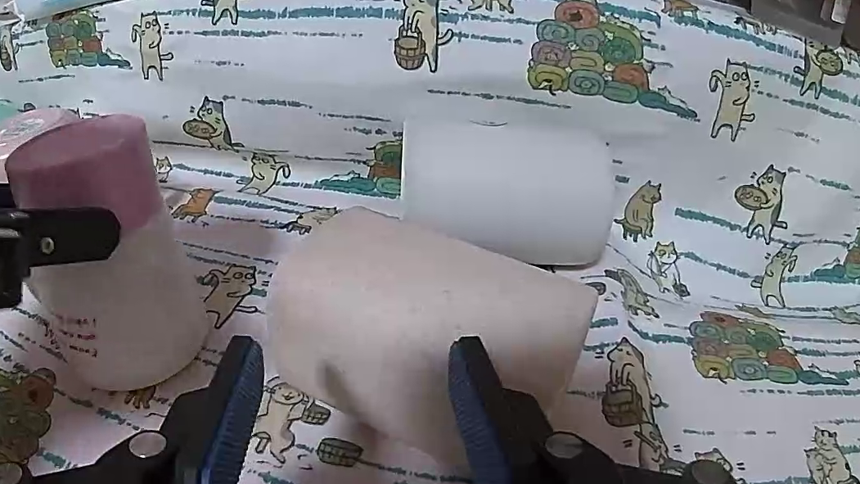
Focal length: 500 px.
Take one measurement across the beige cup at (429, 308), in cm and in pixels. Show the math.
True size: about 7.5 cm
Opposite edges: (384, 434), (454, 239)
Size in pixels = sqrt((454 - 384)^2 + (434 - 239)^2) = 207 px
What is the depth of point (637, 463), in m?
0.156
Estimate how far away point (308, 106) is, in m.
0.320
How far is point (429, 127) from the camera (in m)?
0.249
